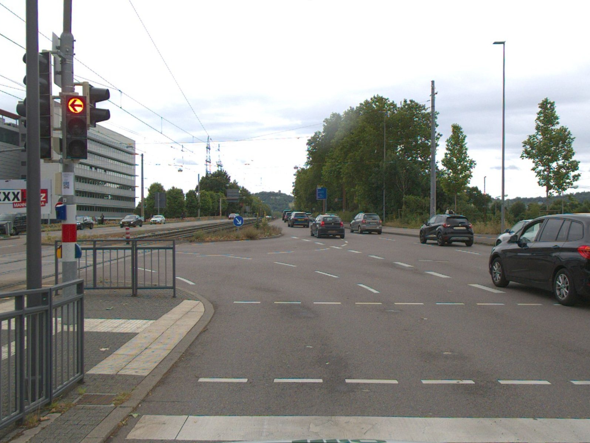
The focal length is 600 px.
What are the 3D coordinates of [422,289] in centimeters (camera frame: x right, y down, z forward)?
(268, 137, 1251)

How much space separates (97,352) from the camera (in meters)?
6.67

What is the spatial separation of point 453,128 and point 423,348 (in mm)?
43319

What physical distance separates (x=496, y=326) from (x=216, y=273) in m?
8.77

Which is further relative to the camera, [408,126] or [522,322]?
[408,126]

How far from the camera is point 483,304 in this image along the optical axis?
10.6 meters

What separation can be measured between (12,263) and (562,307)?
16.1 metres

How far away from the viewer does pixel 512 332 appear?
8.02m

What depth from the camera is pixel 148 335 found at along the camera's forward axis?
763 cm

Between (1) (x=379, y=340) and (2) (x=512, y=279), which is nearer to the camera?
(1) (x=379, y=340)

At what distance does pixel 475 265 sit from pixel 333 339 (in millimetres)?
12170

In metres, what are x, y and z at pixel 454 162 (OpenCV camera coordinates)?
(12.67, -4.49, 47.07)

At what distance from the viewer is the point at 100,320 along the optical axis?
8.58 meters

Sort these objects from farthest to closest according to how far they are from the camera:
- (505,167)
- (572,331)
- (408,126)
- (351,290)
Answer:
1. (408,126)
2. (505,167)
3. (351,290)
4. (572,331)

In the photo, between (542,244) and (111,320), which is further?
(542,244)

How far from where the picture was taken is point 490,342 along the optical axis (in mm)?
7497

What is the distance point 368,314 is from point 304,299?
1.92 metres

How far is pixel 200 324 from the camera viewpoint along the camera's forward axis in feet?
27.7

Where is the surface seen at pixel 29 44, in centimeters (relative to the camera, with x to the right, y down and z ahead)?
(-215, -136, 485)

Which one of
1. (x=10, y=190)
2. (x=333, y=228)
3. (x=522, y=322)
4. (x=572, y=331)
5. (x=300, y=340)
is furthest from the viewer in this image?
(x=10, y=190)

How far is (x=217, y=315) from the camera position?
9.45 metres

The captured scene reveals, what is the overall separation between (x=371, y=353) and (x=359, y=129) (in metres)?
66.8

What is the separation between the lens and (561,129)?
3565 cm
